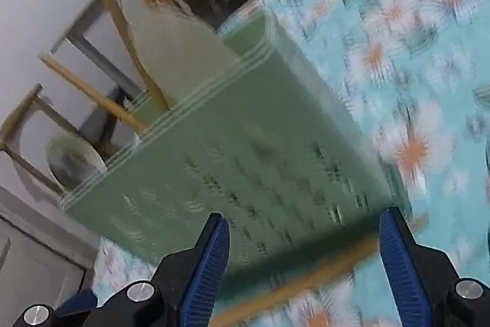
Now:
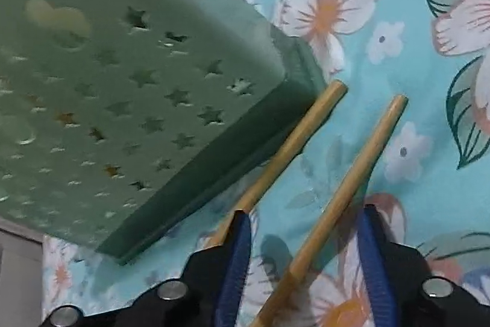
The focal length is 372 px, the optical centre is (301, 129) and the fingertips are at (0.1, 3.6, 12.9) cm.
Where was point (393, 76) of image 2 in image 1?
[458, 211]
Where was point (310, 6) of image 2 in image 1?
[402, 141]
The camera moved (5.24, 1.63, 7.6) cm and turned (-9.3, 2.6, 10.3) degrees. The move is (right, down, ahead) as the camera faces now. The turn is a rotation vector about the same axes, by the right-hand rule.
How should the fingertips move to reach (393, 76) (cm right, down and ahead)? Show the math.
Match in image 1: (458, 211)
Lens distortion: too large to triangulate
Depth by eye: about 13.0 cm
Right of the camera = (x - centre x) * depth / focal length = (393 - 301) * 13.0 / 372 = 3.2 cm
Down from the camera = (y - centre y) * depth / focal length = (76 - 129) * 13.0 / 372 = -1.9 cm
Offset = (right, down, depth) - fingertips = (3.2, -1.9, 13.0) - (0.1, 3.6, 12.9) = (3.1, -5.5, 0.1) cm
Between the fingers? no
